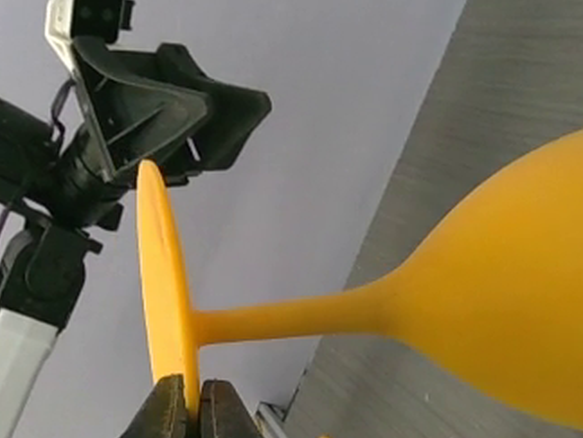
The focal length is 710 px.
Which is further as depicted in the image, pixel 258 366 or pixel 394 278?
pixel 258 366

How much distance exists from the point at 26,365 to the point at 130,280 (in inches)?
13.57

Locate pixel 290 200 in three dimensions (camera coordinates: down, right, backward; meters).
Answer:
(-0.022, -0.003, -0.922)

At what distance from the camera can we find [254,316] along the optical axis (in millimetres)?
157

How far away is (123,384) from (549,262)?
2.678ft

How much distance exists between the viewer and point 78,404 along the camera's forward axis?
87.7 centimetres

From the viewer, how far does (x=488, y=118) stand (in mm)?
786

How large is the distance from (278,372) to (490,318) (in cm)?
85.5

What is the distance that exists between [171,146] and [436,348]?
29.8 cm

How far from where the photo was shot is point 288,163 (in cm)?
90.7

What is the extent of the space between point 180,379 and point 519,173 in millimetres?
95

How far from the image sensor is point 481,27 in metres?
0.843

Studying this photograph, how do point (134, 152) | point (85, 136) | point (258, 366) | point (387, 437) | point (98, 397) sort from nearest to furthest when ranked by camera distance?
point (134, 152) → point (85, 136) → point (387, 437) → point (98, 397) → point (258, 366)

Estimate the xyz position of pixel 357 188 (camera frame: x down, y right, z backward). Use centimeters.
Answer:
(-3.8, 8.4, -95.6)

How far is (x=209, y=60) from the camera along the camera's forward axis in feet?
2.731

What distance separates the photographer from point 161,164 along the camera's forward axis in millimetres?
470

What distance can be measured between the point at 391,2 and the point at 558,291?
31.62 inches

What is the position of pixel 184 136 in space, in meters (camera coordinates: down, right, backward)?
(-0.049, -0.065, -0.427)

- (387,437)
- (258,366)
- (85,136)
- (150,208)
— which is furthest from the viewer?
(258,366)

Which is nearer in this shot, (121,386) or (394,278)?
(394,278)

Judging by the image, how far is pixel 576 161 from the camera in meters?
0.170

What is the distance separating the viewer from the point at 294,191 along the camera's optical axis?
92.1 centimetres

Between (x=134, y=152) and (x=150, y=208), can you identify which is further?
(x=134, y=152)
